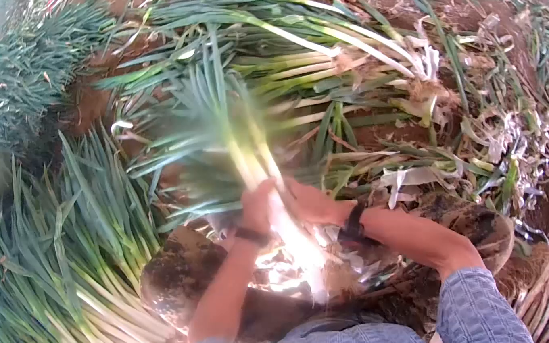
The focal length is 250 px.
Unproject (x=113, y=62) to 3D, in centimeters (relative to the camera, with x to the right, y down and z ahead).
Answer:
(-70.1, -45.9, 82.9)

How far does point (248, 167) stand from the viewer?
54.7cm

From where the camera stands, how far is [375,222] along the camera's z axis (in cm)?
38.2

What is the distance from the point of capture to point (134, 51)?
2.857 feet

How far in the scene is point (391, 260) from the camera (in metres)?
0.754

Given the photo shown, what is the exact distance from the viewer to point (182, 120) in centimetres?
86.5

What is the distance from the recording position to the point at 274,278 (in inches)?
31.98

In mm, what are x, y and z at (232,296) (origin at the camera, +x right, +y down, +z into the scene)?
(-69, 205, 365)

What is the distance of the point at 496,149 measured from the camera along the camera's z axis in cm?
60.5

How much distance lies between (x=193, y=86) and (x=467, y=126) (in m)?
0.930

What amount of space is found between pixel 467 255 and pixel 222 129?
0.601 metres

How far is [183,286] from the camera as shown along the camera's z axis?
36.8cm

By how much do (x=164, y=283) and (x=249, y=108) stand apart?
45.6 centimetres

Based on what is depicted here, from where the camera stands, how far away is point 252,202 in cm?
48.6

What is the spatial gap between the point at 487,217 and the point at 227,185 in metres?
0.707

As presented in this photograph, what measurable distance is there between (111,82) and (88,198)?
0.539 m

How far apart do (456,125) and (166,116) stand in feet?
3.573

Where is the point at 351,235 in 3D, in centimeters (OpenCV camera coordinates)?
(13.7, 11.6, 42.3)
